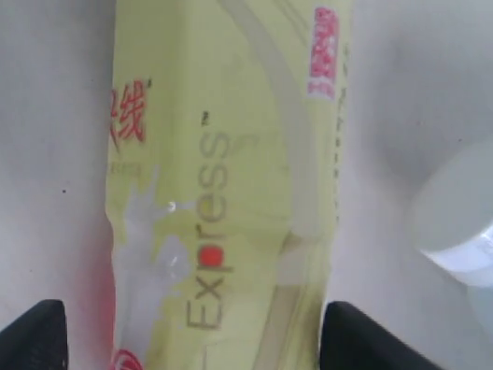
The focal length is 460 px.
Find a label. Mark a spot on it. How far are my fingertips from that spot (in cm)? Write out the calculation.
Where the fingertips would meet: at (190, 328), depth ~ 12.0 cm
Label: at (218, 234), depth ~ 10.0 cm
Ahead = object depth - fingertip depth = 10.0 - 12.0 = -2.0 cm
Right of the fingertips ~ 0.6 cm
Down from the fingertips ~ -2.6 cm
Straight-line distance = sqrt(ahead**2 + right**2 + down**2) = sqrt((-2.0)**2 + 0.6**2 + (-2.6)**2) = 3.3 cm
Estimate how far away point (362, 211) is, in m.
0.17
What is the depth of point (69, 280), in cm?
15.9
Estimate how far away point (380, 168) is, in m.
0.17
